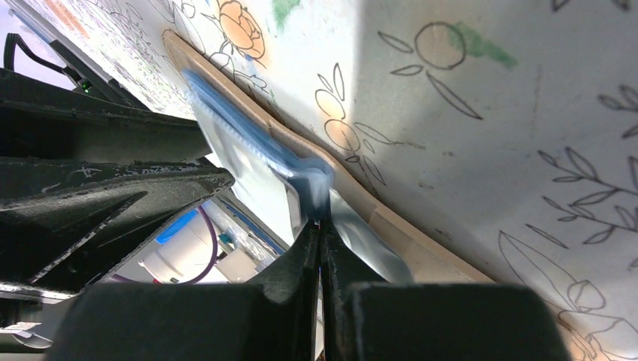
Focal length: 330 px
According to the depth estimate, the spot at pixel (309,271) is 8.6 cm from the camera.
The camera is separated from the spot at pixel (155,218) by 14.1 cm.
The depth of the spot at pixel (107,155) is 13.5 cm.
